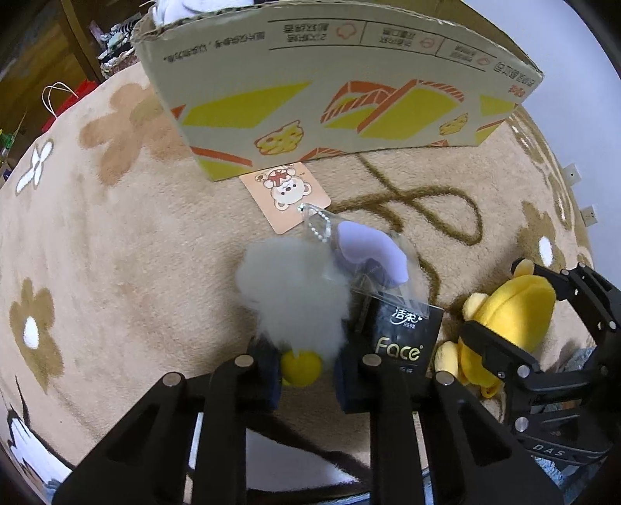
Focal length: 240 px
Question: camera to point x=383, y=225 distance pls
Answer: about 14.6 cm

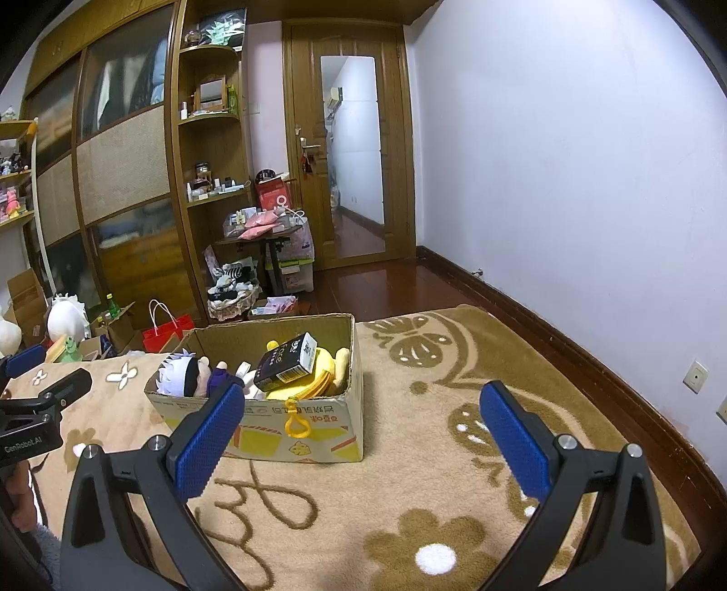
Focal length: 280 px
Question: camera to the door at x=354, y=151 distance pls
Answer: about 183.2 cm

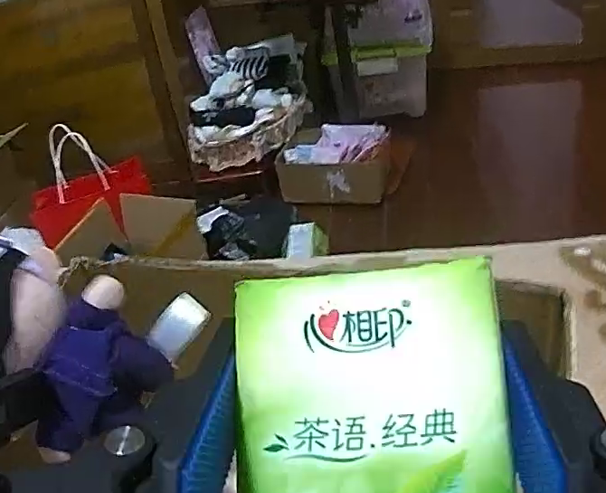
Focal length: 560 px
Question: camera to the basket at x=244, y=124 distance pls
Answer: about 123.6 cm

